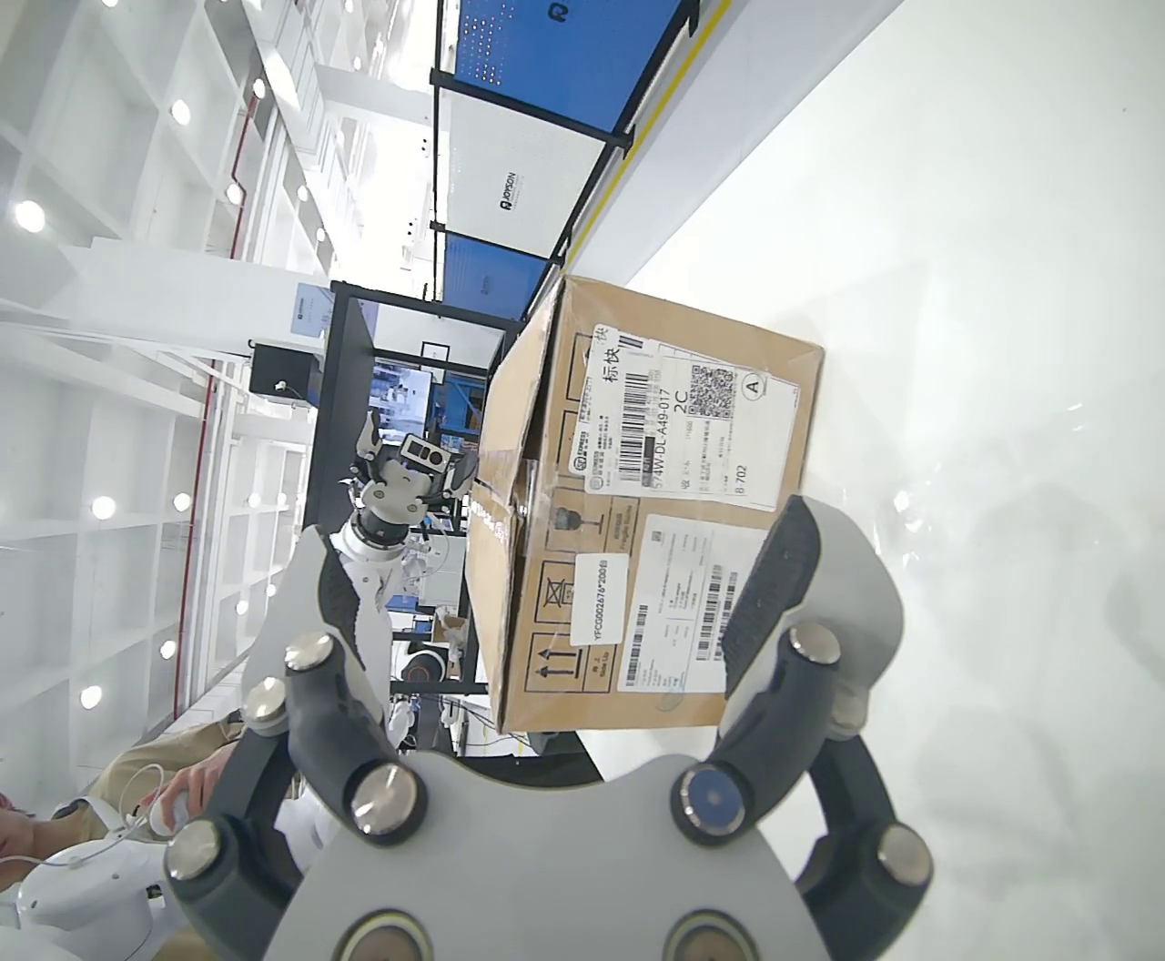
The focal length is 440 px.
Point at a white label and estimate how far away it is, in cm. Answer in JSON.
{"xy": [693, 569], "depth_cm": 24.4}
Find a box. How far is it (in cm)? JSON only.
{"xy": [644, 431], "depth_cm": 23.1}
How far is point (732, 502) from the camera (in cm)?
24.7
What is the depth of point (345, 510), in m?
0.97
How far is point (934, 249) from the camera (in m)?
0.19
